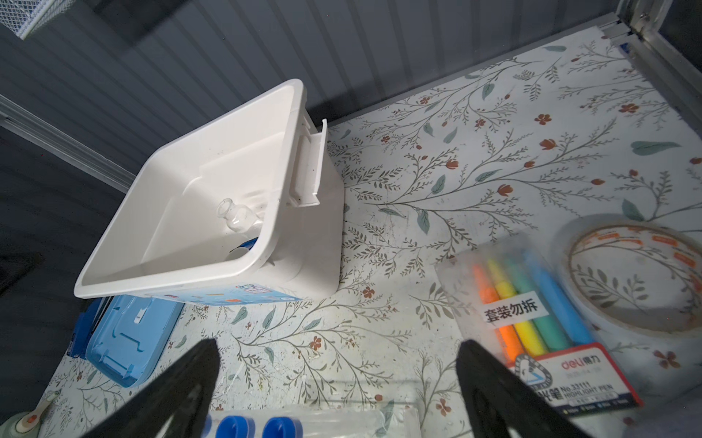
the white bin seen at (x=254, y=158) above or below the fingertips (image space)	Above
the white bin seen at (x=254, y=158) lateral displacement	Left by 13.0 cm
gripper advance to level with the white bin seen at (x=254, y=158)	33.1 cm
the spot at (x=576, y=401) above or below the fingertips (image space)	Below
